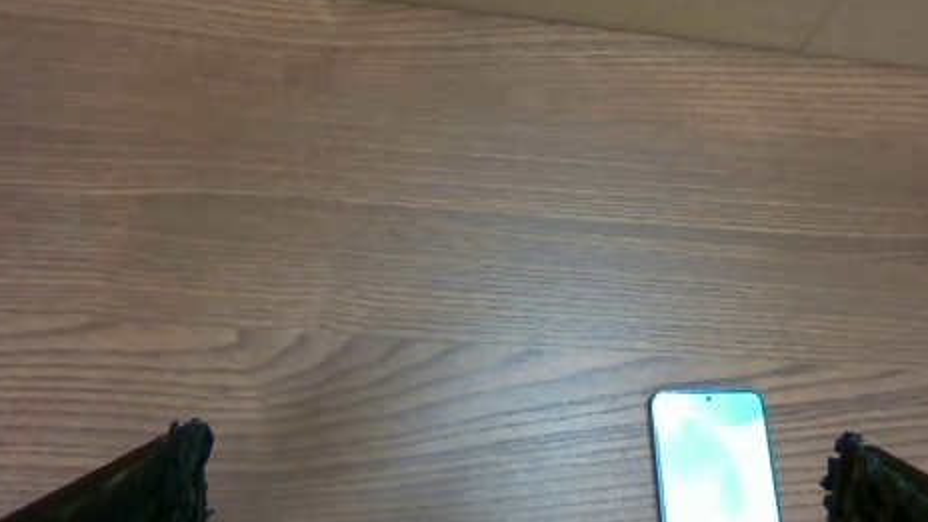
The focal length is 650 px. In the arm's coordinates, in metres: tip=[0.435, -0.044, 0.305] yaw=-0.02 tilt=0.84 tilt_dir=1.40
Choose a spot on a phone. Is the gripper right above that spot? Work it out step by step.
Phone: pixel (717, 479)
Where the gripper would land: (437, 487)
Gap right in the image ~ 0.170 m
Gap up in the image ~ 0.006 m
Image right, in the arm's axes = (cos(yaw), sin(yaw)) = (cos(-0.02), sin(-0.02)) = (1.000, -0.020)
Image up, in the arm's axes = (-sin(yaw), cos(yaw)) = (0.020, 1.000)
Move = gap right * image right + gap up * image up = 0.170 * (1.000, -0.020) + 0.006 * (0.020, 1.000) = (0.170, 0.003) m
Goal = tip + move = (0.435, -0.044) + (0.170, 0.003) = (0.605, -0.041) m
Distance to move = sqrt(0.170**2 + 0.003**2) = 0.170 m
Lined up (within 0.02 m)? 0.170 >= 0.02, so no
